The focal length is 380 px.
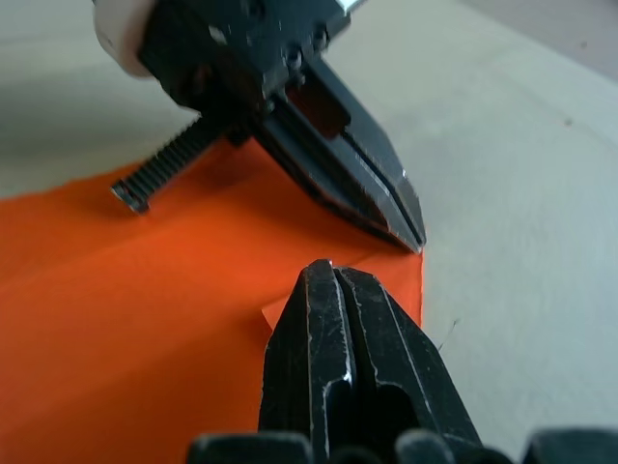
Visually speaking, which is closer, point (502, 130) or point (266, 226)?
point (266, 226)

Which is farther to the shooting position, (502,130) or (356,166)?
(502,130)

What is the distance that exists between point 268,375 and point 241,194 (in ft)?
0.32

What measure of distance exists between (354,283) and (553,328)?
8.9 centimetres

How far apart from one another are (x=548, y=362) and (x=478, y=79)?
16.3 centimetres

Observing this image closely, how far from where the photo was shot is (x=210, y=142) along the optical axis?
5.21 inches

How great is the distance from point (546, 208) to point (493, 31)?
0.534 ft

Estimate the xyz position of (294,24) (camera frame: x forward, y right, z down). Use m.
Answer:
(0.106, -0.004, -0.058)

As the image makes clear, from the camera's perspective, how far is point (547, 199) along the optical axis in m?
0.16

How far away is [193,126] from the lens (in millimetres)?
132

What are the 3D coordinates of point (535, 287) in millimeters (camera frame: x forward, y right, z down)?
(134, 81, 21)

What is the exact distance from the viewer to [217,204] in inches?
5.70

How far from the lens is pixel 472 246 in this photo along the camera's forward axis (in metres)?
0.14

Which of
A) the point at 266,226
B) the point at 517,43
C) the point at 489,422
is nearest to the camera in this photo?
the point at 489,422

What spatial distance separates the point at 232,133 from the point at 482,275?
0.11 m

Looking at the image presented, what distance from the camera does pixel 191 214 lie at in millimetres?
141

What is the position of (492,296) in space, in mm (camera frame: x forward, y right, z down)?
(131, 64, 23)

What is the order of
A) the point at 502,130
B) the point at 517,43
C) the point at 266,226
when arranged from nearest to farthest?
1. the point at 266,226
2. the point at 502,130
3. the point at 517,43

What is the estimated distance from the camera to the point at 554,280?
0.14 metres

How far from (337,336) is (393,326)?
11 mm

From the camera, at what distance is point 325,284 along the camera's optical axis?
0.08 m

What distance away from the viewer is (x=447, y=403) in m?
0.06
